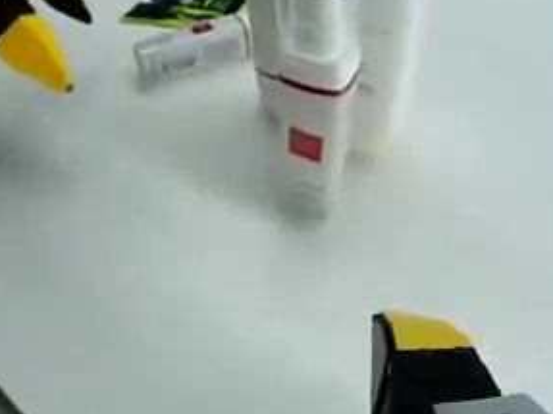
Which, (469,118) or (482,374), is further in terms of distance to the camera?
(469,118)

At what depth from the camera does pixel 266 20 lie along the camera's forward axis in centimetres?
20.0

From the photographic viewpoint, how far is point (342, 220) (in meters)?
0.211

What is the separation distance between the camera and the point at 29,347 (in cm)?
16.4

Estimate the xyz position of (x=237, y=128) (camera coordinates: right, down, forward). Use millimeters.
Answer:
(-24, -49, 252)

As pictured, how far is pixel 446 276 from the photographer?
190mm

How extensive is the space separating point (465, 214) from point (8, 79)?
0.377 meters

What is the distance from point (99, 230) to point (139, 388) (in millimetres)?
92

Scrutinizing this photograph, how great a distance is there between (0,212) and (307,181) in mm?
185

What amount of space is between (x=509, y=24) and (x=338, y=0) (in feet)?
1.037

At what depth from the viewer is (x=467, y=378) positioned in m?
0.084

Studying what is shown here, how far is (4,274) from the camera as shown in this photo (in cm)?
18.7

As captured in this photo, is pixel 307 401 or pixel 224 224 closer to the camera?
pixel 307 401

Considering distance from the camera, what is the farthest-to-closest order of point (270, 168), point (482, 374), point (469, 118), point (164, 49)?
1. point (164, 49)
2. point (469, 118)
3. point (270, 168)
4. point (482, 374)

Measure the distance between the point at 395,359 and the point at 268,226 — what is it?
0.405ft

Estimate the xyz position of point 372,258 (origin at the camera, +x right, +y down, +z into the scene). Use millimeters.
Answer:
(48, 26, 197)

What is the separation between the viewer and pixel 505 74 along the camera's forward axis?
0.281m

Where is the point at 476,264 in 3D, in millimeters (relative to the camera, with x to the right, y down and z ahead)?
(105, 32, 193)

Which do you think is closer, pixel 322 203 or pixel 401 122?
pixel 322 203

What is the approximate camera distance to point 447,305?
0.594 ft

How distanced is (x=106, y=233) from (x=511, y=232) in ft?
0.732

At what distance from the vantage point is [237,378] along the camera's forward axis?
6.44 inches

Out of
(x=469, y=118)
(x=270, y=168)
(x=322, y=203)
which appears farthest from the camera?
(x=469, y=118)
